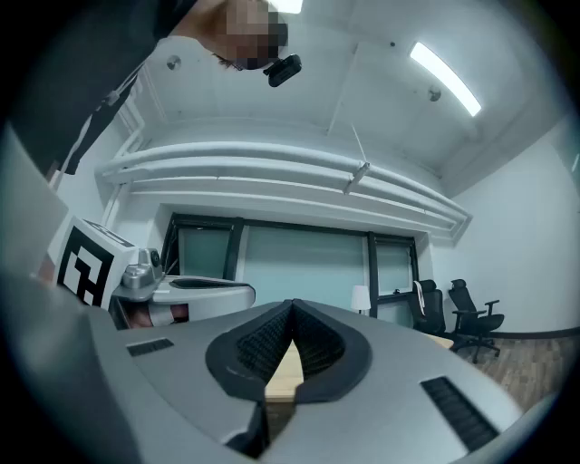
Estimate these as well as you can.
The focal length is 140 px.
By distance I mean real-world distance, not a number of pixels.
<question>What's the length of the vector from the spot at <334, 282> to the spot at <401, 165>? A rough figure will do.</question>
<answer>roughly 2.2m</answer>
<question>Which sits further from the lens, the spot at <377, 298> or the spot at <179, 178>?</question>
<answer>The spot at <377, 298> is the more distant one.</answer>
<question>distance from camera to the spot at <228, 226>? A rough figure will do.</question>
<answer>Roughly 1.5m from the viewpoint.</answer>
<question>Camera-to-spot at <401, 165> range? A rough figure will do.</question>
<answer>The depth is 1.8m.</answer>
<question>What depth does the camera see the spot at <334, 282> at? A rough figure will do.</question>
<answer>Around 1.5m.</answer>
